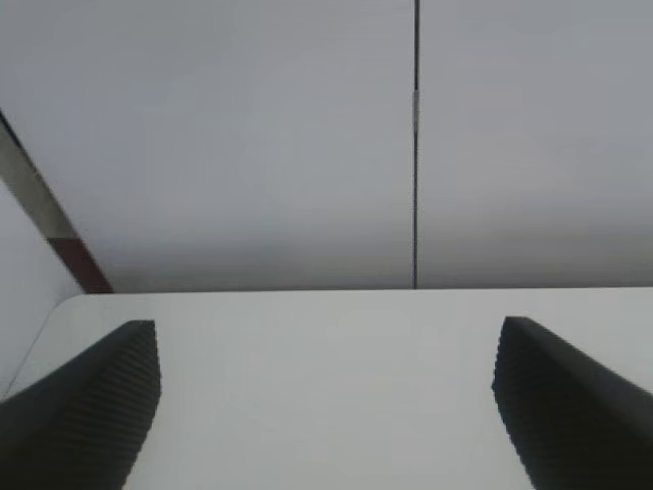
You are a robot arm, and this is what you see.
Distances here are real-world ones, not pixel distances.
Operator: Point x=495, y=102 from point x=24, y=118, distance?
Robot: 422 millimeters
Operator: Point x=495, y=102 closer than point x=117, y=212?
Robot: Yes
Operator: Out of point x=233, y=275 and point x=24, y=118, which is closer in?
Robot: Point x=24, y=118
